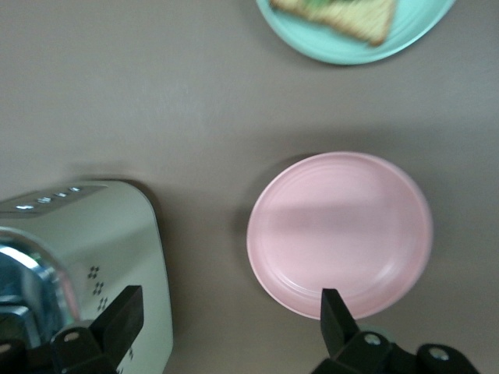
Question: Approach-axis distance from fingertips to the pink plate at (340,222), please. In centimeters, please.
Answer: 18.6 centimeters

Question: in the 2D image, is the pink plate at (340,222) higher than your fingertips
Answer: yes

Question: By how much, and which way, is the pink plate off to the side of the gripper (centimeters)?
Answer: 11.2 centimeters to the right

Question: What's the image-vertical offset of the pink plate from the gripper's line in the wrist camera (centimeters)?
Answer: 0.9 centimeters up

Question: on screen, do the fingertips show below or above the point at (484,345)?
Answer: above

